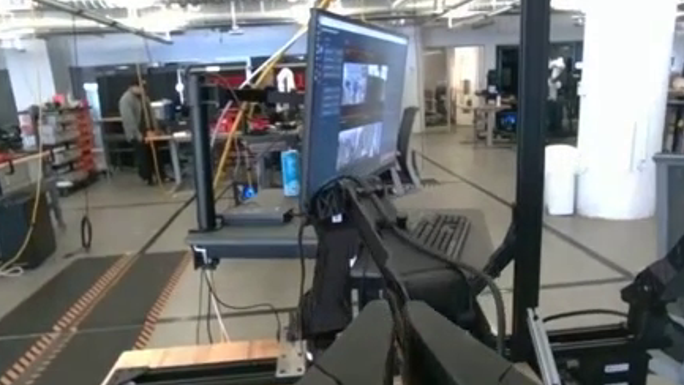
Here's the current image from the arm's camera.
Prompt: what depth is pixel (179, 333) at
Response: The camera is 2.562 metres from pixel (179, 333).

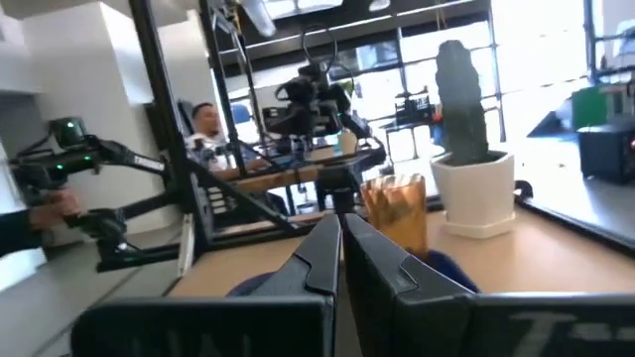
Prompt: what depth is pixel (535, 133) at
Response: The camera is 4.639 metres from pixel (535, 133).

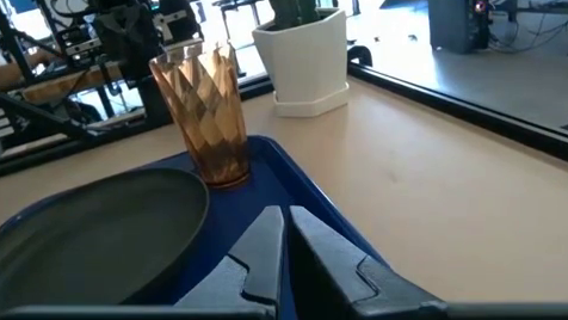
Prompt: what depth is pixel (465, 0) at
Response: The camera is 3.644 metres from pixel (465, 0).

